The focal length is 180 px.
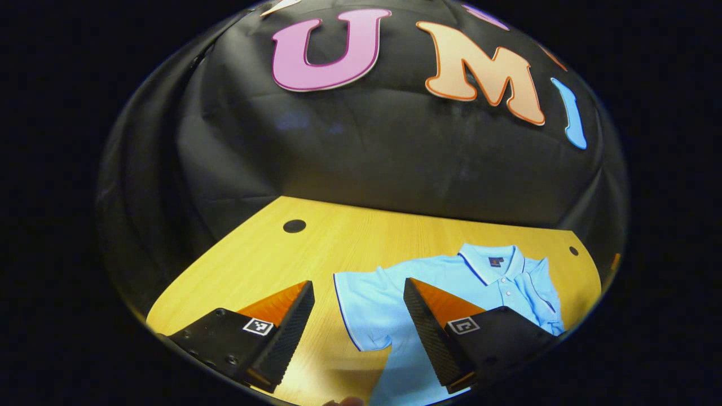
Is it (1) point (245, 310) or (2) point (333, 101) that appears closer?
(1) point (245, 310)

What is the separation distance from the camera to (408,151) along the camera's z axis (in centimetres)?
34.4

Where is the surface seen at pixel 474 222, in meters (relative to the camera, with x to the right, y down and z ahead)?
(0.285, 0.048, 0.386)

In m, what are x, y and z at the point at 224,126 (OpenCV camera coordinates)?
(-0.393, -0.260, 0.359)

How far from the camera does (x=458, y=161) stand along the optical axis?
0.331m

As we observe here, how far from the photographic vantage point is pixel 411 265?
0.884 feet

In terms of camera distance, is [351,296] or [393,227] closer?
[351,296]

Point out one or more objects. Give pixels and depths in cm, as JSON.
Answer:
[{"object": "light blue polo shirt", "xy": [451, 276], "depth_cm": 24.3}, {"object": "wooden table", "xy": [338, 242], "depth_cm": 32.5}]

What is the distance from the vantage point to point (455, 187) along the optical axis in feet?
1.194

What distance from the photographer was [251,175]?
0.431 m

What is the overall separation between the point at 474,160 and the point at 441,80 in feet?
0.665

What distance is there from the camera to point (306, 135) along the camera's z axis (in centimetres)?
35.8

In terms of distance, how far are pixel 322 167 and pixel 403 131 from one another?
0.201 meters

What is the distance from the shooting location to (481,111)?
0.846 feet

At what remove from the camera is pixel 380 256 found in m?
0.293

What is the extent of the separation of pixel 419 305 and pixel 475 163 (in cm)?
35.4

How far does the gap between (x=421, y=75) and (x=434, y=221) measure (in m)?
0.366
